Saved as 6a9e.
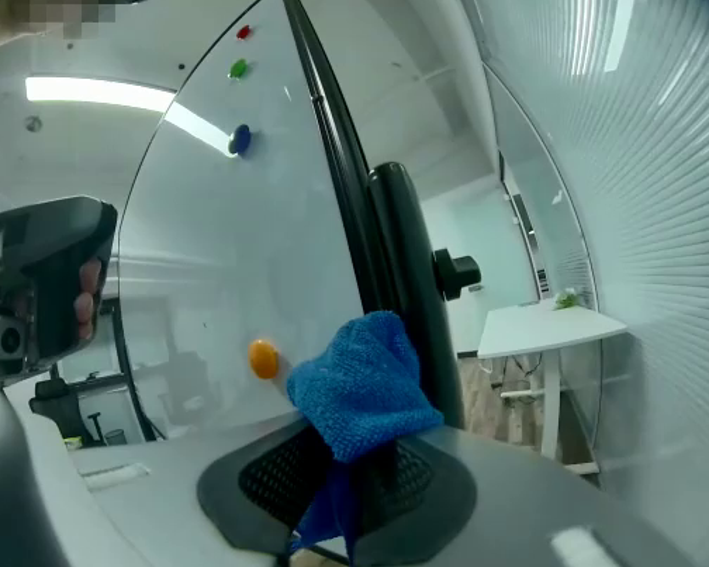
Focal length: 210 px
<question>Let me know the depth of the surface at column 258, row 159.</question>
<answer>0.5 ft</answer>
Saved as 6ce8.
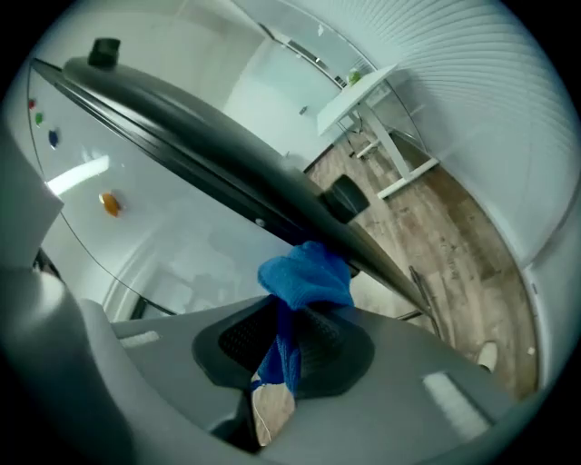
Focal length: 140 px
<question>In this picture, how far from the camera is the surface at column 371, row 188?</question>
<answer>3.8 ft</answer>
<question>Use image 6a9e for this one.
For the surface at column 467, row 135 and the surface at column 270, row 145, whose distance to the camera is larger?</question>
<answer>The surface at column 467, row 135</answer>
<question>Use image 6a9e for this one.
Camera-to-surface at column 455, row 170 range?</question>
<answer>8.3 ft</answer>
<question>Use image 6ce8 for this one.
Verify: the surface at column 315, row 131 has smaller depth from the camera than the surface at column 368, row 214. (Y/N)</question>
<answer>N</answer>
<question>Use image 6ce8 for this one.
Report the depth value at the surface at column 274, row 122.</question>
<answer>6.7 ft</answer>
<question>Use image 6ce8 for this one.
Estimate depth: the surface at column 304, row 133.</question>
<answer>7.2 ft</answer>
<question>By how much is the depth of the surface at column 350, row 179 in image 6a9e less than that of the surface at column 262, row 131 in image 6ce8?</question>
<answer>6.7 ft</answer>
